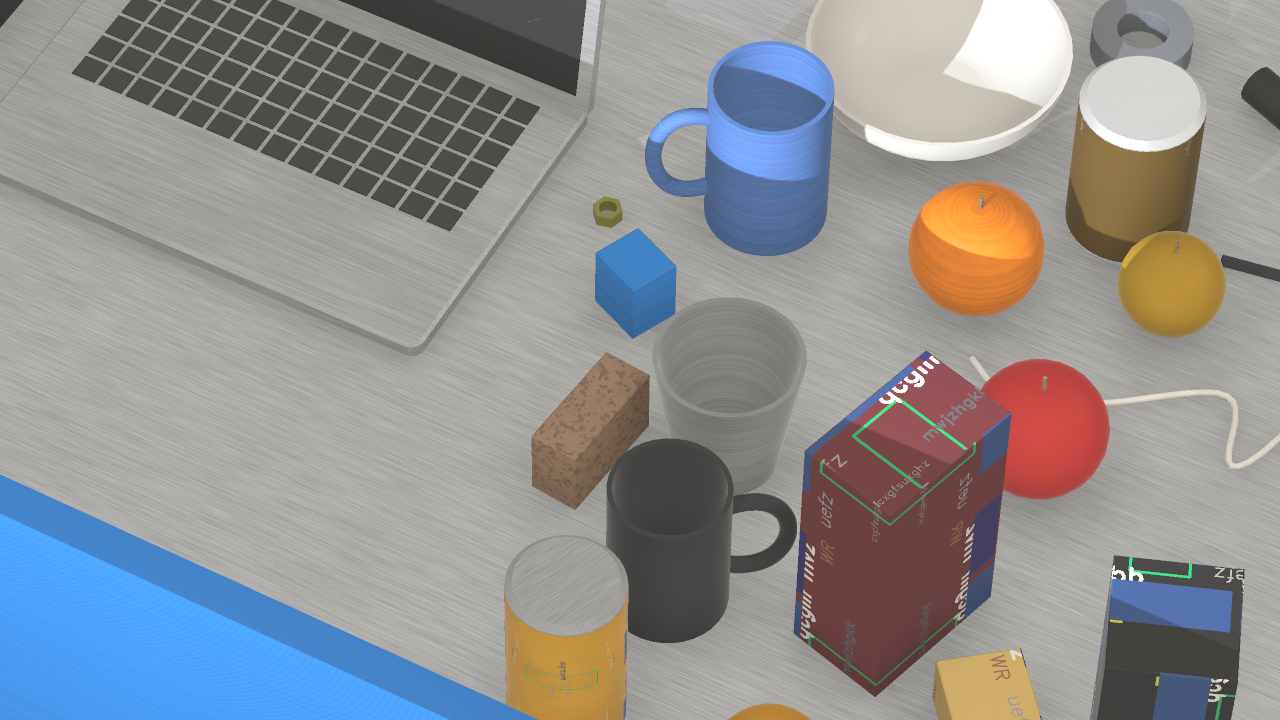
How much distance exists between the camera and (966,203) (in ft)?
9.214

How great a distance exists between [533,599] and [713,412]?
0.604 feet

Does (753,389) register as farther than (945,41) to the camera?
No

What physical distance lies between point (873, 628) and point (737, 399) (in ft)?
0.694

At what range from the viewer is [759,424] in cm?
270.1

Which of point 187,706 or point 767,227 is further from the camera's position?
point 767,227

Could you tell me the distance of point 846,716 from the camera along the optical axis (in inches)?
105.15

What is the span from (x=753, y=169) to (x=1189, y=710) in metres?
0.497

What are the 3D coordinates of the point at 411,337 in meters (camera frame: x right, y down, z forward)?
(-0.133, -0.013, 2.820)

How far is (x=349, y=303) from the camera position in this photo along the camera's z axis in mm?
2835

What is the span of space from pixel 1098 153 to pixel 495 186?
0.362 meters

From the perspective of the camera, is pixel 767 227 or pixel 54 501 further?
pixel 767 227

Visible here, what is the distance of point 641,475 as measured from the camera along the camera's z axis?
2683 mm

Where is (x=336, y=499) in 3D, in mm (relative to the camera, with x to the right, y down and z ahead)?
(-173, 79, 2760)

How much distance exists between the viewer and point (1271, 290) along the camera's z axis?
2.865 m

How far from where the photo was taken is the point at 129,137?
2.914 m

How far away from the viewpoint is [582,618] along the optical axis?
2560 mm

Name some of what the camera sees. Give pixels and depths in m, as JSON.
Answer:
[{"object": "block", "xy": [635, 283], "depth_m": 2.803}]
